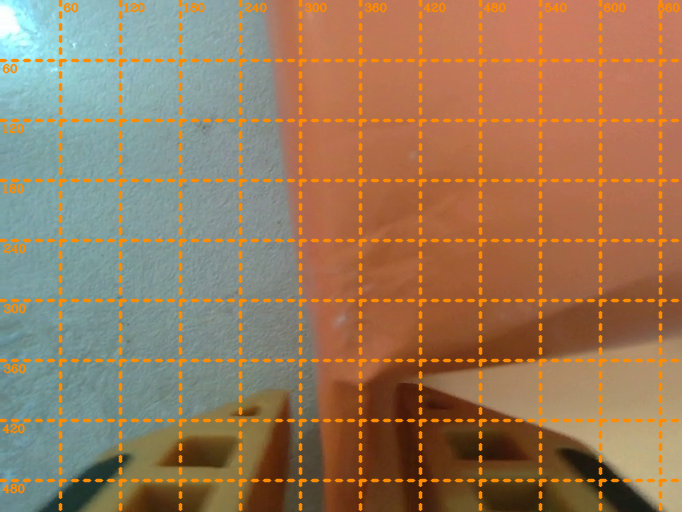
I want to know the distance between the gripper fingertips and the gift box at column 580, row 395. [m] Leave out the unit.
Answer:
0.062
